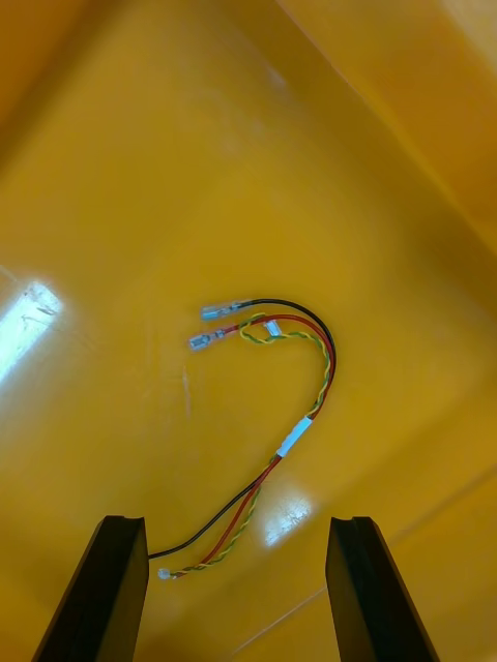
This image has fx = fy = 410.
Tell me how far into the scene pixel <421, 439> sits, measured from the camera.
Maybe 0.199 m.
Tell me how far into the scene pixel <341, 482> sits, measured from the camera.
Maybe 0.207 m.
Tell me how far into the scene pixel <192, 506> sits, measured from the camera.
Maybe 0.213 m.
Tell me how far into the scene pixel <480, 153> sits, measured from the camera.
Maybe 0.136 m.
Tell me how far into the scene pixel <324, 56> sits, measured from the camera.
Maybe 0.153 m.
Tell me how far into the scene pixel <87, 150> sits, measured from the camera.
Maybe 0.165 m.
